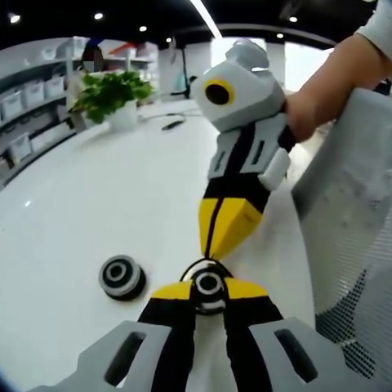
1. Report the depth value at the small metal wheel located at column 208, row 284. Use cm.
roughly 12.1 cm
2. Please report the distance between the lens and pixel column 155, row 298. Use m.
roughly 0.079 m
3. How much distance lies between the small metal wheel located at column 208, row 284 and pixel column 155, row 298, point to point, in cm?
roughly 5.4 cm
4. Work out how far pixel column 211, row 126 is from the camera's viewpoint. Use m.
roughly 0.559 m
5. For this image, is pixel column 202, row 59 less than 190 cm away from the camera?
no
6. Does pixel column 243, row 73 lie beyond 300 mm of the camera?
no
